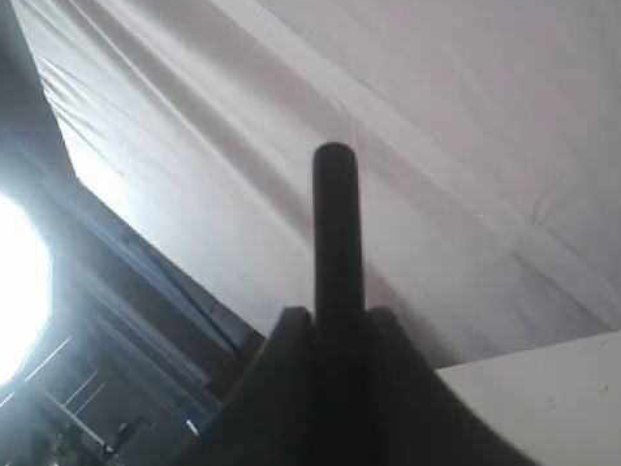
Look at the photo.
1. Roughly how far is the black handle at <336, 229> from pixel <236, 289> in the actual scene (centimeters)? Digits only.
173
2. Does the black handle at <336, 229> lie beyond 22 centimeters of the camera? Reply YES or NO.
NO
3. Along the viewing direction, how far away is pixel <133, 270> (centimeters)? Digits only.
350
4. How much distance lies between pixel <527, 280> and pixel <240, 220>, point to point (centimeters)? Digits only.
72
5. Is pixel <253, 78> farther from the camera than pixel <236, 289>, or is it the other way around?
pixel <236, 289>
